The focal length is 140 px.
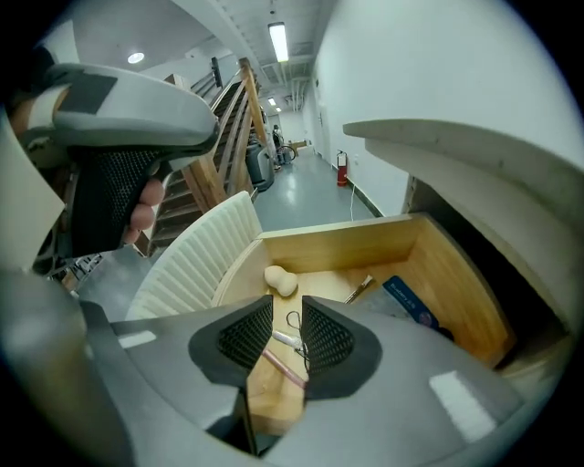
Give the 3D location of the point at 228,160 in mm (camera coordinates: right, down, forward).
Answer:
(-563, -646, 1117)

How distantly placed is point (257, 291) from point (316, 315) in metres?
0.14

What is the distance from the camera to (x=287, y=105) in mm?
3424

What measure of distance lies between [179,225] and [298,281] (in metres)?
1.77

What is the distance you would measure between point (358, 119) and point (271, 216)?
52.73 inches

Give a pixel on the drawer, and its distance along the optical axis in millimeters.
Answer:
[401,245], 194 millimeters

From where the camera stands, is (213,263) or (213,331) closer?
(213,331)

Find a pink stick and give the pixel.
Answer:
(285, 368)

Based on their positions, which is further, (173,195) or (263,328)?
(173,195)

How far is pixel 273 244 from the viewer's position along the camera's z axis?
21.7cm

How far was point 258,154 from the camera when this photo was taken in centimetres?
182.0

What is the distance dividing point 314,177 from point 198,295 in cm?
237.7

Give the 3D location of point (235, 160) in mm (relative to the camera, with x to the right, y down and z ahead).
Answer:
(-614, -799, 1398)

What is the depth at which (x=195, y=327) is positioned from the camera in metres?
0.05

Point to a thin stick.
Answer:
(359, 290)

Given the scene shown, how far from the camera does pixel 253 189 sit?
75.37 inches

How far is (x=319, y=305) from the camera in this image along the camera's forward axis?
0.291 feet

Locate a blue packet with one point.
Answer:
(411,302)

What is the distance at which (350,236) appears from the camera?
7.72 inches

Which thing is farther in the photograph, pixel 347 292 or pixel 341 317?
pixel 347 292

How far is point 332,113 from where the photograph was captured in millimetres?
1690
